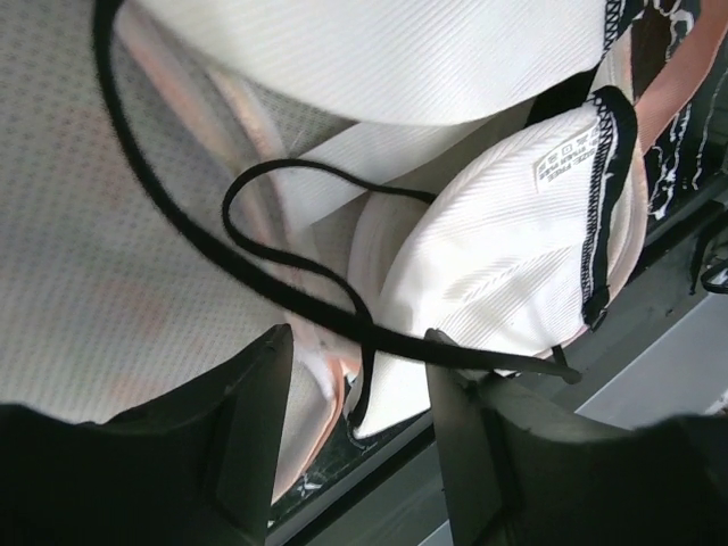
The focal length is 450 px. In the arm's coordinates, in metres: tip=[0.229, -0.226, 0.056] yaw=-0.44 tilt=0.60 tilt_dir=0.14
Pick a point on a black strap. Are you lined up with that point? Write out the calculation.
Black strap: at (478, 356)
Spot straight below the gripper: (321, 291)
Offset right in the image ≈ 0.011 m
Offset up in the image ≈ 0.019 m (as if seen from straight overhead; perspective puts the point's pixel below the landing spot)
Image right, in the arm's axes = (cos(yaw), sin(yaw)) = (cos(-0.44), sin(-0.44)) = (0.905, -0.426)
Image up, in the arm's axes = (-sin(yaw), cos(yaw)) = (0.426, 0.905)
Move = offset right × image right + offset up × image up = 0.011 × (0.905, -0.426) + 0.019 × (0.426, 0.905) = (0.018, 0.013) m
Target = tip + move = (0.229, -0.226) + (0.018, 0.013) = (0.247, -0.213) m
Length of the move = √(0.018² + 0.013²) = 0.022 m
Lined up (within 0.02 m)? 0.022 ≥ 0.02, so no
